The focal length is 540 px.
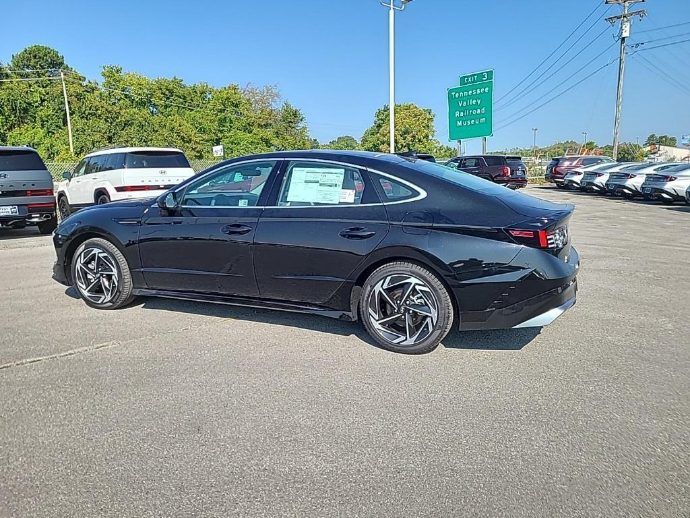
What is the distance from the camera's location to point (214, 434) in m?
2.93

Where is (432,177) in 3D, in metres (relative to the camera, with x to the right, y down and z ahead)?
(0.68, -0.63, 4.16)

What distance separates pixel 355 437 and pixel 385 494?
1.67ft

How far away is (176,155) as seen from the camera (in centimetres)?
1184

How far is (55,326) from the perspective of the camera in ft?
15.6

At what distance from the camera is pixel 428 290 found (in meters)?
3.95

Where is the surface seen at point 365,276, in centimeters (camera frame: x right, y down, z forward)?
(16, 13, 418)

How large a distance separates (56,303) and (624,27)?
36.5 m

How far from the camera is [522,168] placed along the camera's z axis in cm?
2389

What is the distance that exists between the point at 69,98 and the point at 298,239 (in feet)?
150

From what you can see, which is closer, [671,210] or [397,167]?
[397,167]

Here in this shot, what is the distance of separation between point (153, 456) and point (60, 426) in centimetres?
71

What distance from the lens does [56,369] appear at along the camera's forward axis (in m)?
3.80

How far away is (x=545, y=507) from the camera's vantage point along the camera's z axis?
2.31 metres

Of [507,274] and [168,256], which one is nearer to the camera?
[507,274]

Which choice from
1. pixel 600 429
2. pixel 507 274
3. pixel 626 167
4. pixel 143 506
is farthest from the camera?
pixel 626 167

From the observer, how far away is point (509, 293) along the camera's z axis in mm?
3758

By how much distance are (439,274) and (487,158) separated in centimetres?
2114

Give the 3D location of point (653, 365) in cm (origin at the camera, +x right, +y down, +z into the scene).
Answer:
(220, 76, 382)

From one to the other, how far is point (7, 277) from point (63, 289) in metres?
1.21

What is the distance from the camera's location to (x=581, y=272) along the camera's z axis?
6.95 meters

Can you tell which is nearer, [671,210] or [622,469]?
[622,469]

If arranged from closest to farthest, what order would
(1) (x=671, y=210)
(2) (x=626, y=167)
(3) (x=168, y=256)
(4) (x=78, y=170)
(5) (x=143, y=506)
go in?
(5) (x=143, y=506)
(3) (x=168, y=256)
(4) (x=78, y=170)
(1) (x=671, y=210)
(2) (x=626, y=167)
